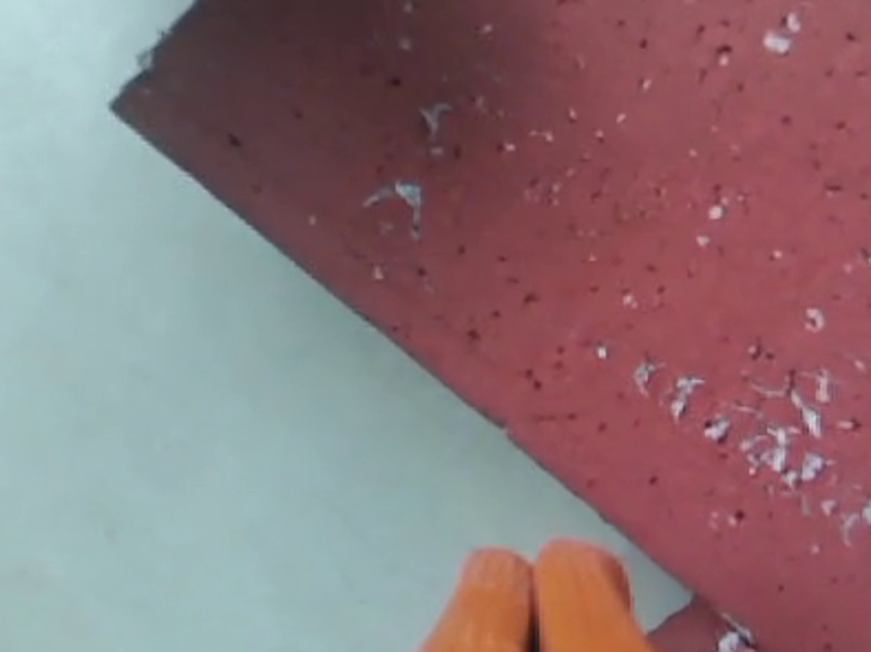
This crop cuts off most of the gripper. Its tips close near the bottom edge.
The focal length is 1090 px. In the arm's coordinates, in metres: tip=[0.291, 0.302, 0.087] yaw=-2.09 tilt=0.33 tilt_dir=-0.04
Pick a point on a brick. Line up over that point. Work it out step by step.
Brick: at (768, 230)
Spot straight below the gripper: (581, 524)
Error right in the image ≈ 0.027 m
Error up in the image ≈ 0.045 m
Image right, in the arm's axes = (cos(yaw), sin(yaw)) = (cos(-2.09), sin(-2.09)) = (-0.496, -0.868)
Image up, in the arm's axes = (-sin(yaw), cos(yaw)) = (0.868, -0.496)
Move = error right × image right + error up × image up = 0.027 × (-0.496, -0.868) + 0.045 × (0.868, -0.496) = (0.026, -0.046) m
New position = tip + move = (0.291, 0.302) + (0.026, -0.046) = (0.317, 0.256) m
Distance to move = √(0.026² + (-0.046)²) = 0.053 m
Lined up already (within 0.02 m)? 0.053 ≥ 0.02, so no
